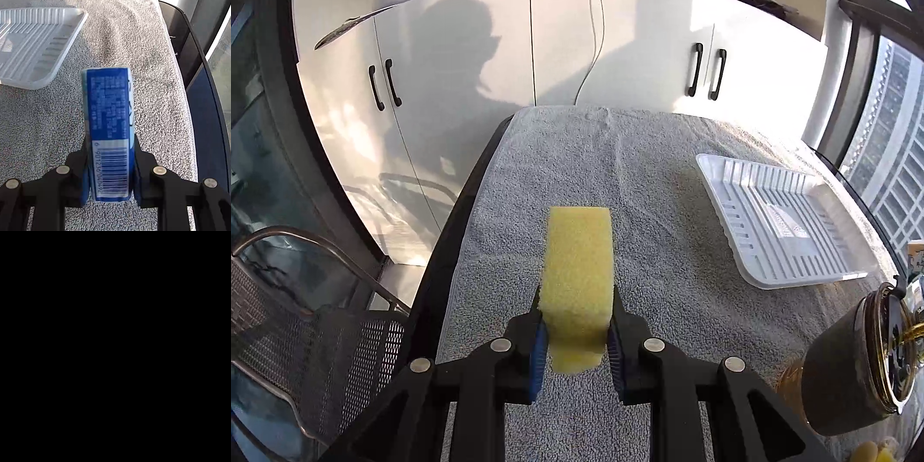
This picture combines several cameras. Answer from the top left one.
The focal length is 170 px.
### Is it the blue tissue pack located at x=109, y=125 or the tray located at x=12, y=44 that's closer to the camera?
the blue tissue pack

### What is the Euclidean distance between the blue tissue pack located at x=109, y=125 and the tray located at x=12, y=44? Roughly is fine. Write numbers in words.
two hundred seventy-one millimetres

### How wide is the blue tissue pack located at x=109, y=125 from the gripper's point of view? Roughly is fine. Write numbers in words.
twenty-three millimetres

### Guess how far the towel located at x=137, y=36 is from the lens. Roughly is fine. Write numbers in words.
two hundred ninety-one millimetres

